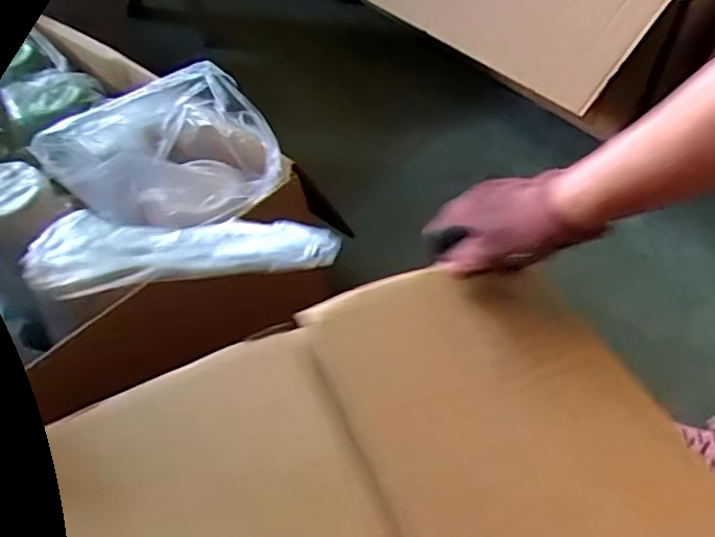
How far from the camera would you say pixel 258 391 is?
0.434 m

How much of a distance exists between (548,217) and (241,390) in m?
0.246

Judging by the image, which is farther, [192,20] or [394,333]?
[192,20]

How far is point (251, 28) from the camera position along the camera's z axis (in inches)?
54.49

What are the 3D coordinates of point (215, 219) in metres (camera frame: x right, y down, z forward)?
(-0.138, -0.047, 0.593)

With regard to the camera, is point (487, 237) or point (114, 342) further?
point (114, 342)

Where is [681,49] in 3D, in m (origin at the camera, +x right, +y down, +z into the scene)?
(0.475, -0.321, 0.897)

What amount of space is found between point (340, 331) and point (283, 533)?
14.7 cm

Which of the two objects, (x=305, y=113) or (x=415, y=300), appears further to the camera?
(x=305, y=113)

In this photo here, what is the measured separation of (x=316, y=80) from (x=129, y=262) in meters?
0.766

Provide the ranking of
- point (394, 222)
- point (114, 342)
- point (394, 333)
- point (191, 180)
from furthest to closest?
point (394, 222) → point (114, 342) → point (191, 180) → point (394, 333)

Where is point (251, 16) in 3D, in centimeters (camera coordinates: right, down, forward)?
(-23.6, -55.9, 135.3)

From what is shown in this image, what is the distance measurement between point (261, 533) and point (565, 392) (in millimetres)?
235

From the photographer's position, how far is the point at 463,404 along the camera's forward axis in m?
0.441

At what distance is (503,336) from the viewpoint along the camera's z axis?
47.2cm

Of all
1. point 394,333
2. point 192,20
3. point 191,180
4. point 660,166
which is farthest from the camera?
point 192,20

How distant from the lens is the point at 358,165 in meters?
1.050

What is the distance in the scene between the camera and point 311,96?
3.875ft

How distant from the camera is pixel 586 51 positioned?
2.886 ft

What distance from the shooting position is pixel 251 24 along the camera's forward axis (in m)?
1.376

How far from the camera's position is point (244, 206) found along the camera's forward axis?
592 millimetres

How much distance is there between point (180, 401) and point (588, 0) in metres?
0.832

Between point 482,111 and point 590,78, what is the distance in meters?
0.290
